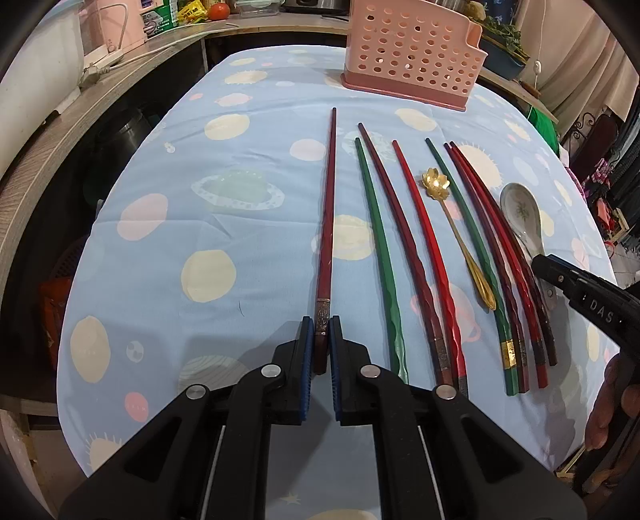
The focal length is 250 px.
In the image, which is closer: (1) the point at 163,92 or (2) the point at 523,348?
(2) the point at 523,348

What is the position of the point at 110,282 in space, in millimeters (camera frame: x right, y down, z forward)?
(-148, 16, 125)

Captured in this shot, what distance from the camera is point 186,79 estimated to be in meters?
0.41

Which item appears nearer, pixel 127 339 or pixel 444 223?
pixel 127 339

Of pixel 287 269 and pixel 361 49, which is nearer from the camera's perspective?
pixel 287 269

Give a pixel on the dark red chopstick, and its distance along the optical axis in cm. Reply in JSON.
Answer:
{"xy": [327, 208], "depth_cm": 16.2}

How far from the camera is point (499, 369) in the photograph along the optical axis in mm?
118

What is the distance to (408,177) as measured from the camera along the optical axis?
7.11 inches

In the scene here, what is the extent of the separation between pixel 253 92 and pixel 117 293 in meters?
0.26

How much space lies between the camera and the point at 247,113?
0.702 ft

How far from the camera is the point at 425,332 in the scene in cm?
12.9

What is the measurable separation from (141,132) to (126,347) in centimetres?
46.9

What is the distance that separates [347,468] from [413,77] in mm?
380

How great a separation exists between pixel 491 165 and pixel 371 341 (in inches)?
9.15

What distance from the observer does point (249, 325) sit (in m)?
0.12

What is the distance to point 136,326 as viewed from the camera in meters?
0.12

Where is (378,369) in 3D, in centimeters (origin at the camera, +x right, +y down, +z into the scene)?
(2.0, 3.8, 7.6)

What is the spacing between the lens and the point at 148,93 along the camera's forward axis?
332 millimetres
